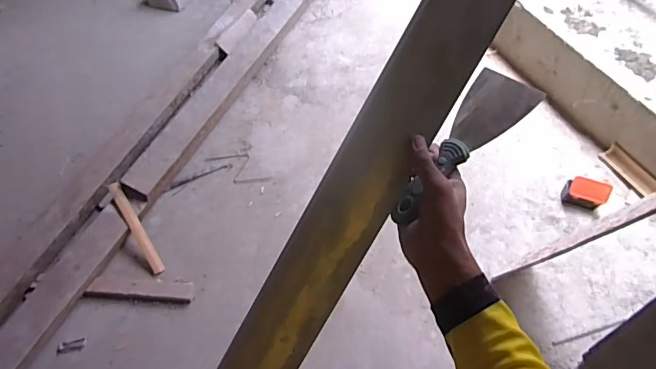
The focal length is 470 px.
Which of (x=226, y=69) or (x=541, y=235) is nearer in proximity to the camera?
(x=541, y=235)

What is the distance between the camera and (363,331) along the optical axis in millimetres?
1459

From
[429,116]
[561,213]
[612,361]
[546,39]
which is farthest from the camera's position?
[546,39]

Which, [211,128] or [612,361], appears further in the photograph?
[211,128]

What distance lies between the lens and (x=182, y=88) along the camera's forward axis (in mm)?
1962

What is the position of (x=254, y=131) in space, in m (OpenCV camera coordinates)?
(-0.311, -0.221, 1.968)

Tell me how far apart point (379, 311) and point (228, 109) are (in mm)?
1084

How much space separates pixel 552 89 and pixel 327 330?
133.6cm

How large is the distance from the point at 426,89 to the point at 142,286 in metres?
1.369

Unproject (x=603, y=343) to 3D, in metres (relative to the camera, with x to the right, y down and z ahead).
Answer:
(0.681, 0.393, 1.158)

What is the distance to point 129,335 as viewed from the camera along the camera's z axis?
4.867 feet

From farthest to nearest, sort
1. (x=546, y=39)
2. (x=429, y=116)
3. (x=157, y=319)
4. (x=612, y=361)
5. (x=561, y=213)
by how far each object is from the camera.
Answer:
1. (x=546, y=39)
2. (x=561, y=213)
3. (x=157, y=319)
4. (x=612, y=361)
5. (x=429, y=116)

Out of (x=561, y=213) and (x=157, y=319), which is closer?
(x=157, y=319)

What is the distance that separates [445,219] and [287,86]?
174.7 cm

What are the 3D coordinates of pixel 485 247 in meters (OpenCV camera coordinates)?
(0.552, 0.222, 1.643)

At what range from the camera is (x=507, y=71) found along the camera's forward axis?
6.882 ft

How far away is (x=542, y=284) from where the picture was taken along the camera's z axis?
60.79 inches

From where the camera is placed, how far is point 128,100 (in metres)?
1.998

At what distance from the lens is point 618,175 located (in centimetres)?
175.1

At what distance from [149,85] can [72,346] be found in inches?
43.98

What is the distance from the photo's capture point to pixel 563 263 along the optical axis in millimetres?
1582

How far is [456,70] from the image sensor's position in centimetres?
45.5

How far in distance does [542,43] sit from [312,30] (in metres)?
1.048
